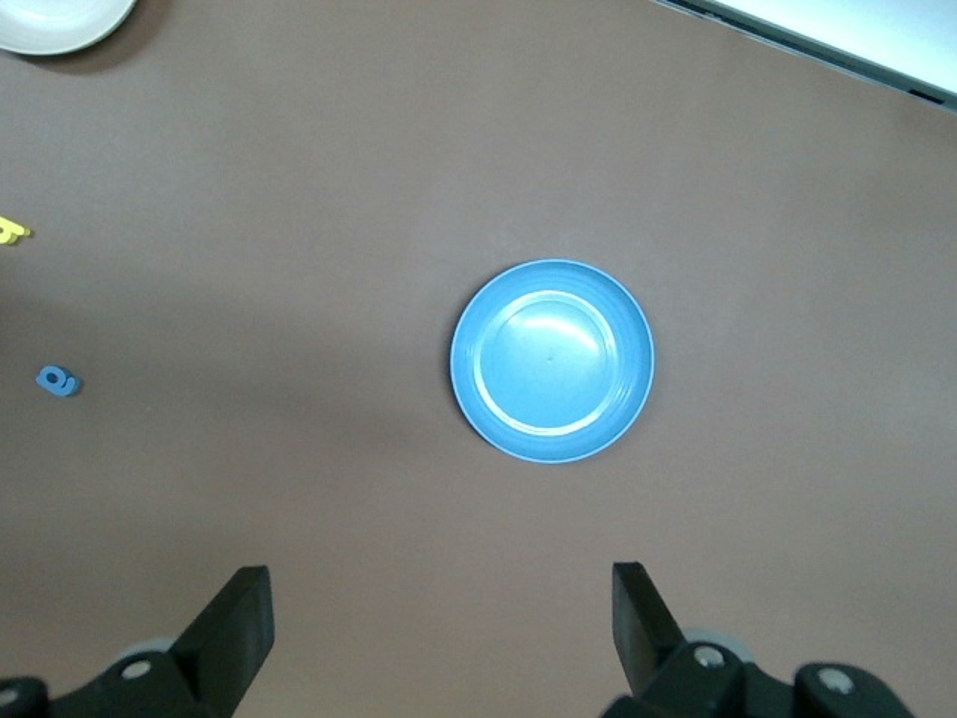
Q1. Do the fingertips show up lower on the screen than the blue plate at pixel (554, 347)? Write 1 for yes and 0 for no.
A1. 1.

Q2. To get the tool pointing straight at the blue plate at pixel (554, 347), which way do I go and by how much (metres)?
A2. 0.086 metres to the right, 0.025 metres up.

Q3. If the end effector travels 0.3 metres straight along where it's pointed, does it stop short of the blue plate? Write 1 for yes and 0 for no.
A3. 1

